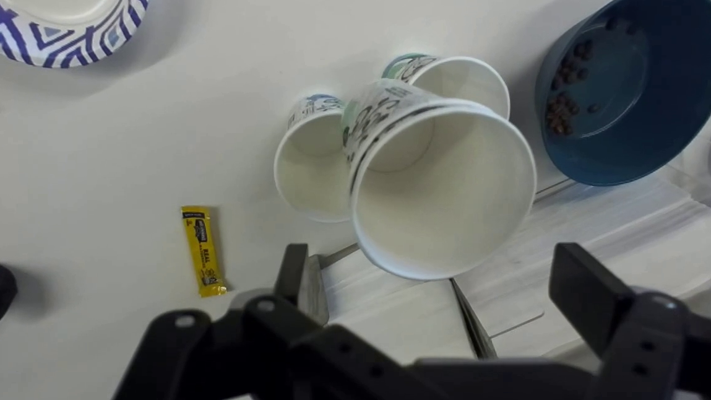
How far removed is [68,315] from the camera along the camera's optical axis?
1.572 ft

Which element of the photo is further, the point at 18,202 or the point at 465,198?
the point at 18,202

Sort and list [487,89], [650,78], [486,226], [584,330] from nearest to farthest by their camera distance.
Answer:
[584,330] < [486,226] < [487,89] < [650,78]

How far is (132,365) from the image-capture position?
0.093m

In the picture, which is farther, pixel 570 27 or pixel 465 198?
pixel 570 27

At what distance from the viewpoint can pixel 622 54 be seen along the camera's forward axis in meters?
0.452

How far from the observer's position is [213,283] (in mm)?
483

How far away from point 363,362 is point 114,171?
403 millimetres

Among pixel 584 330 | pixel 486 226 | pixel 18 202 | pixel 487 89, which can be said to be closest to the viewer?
pixel 584 330

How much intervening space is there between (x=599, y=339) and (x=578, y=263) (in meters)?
0.023

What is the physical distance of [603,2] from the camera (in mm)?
427

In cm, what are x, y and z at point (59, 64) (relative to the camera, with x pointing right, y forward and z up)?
(-22.0, 33.3, 10.1)

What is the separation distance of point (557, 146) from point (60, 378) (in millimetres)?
604

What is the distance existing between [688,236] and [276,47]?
404 millimetres

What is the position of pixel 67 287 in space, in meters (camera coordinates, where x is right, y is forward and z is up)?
(-0.297, 0.464, -0.091)

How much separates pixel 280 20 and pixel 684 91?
1.253 ft

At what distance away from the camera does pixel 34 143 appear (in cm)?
39.2

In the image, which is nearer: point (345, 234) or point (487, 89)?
point (487, 89)

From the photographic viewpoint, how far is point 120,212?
43.5 cm

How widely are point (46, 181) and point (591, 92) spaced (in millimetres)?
532

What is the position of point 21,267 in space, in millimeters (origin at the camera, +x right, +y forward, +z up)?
(-330, 443, -67)

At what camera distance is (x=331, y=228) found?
48.7 centimetres

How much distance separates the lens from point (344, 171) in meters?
0.415
